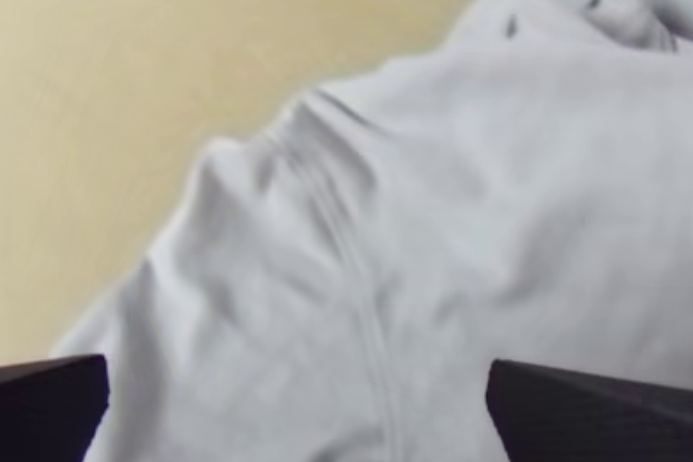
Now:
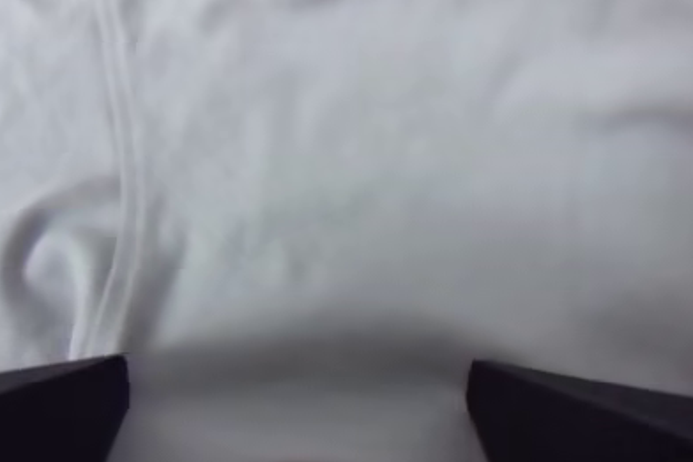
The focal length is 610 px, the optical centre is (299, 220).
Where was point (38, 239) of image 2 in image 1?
out of view
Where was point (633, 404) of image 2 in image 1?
on the gripper
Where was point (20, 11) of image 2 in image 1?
[299, 302]
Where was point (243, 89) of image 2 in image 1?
[466, 366]
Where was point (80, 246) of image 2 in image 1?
out of view
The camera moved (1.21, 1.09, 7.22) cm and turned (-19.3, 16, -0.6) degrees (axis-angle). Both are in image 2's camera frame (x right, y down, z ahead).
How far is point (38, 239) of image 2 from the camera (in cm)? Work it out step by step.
In image 1: out of view, so can't triangulate
Depth ≈ 13.2 cm
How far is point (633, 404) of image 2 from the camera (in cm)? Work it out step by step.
In image 1: it moves with the camera, so can't triangulate
Depth ≈ 6.5 cm
